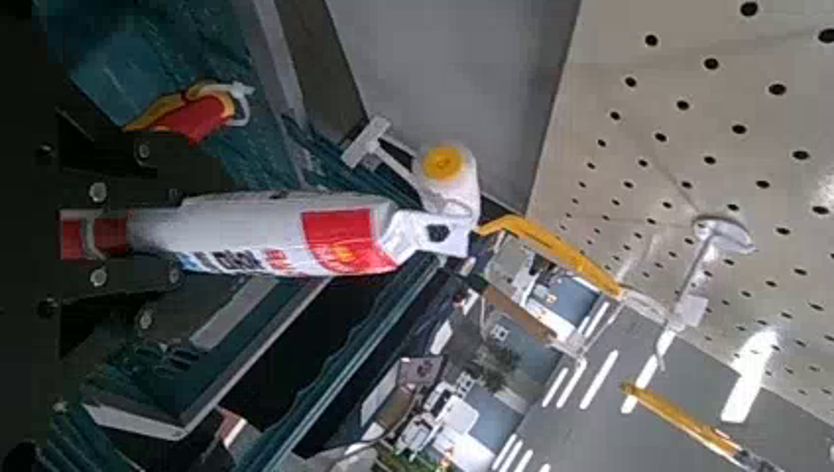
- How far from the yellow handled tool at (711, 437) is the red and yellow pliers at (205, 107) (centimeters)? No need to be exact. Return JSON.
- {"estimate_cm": 48}
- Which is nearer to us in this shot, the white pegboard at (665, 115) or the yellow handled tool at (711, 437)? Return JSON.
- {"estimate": "white pegboard"}
